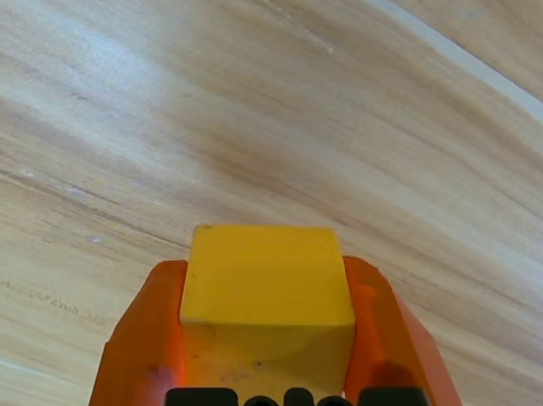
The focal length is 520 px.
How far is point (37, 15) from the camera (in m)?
0.172
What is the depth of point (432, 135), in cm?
20.6
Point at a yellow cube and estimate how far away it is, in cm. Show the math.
Location: (268, 312)
Edge pixels: (180, 314), (353, 314)
Apparent span = 353 − 180 = 173 px
True span ≈ 4.1 cm
Depth = focal length × true span / apparent span = 520 × 4.1 / 173 = 12.3 cm
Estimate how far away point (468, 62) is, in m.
0.192
